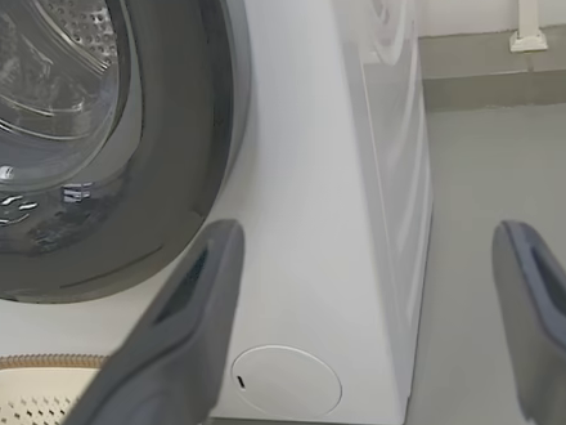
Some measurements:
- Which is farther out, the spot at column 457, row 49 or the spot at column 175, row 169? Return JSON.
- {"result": "spot at column 457, row 49"}
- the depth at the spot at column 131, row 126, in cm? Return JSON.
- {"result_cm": 44.5}
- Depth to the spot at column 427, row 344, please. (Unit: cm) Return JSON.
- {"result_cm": 69.6}
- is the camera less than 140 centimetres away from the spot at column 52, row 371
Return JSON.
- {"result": true}
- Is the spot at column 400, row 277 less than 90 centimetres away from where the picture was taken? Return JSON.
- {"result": true}
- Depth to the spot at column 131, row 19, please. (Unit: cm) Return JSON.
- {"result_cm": 39.2}
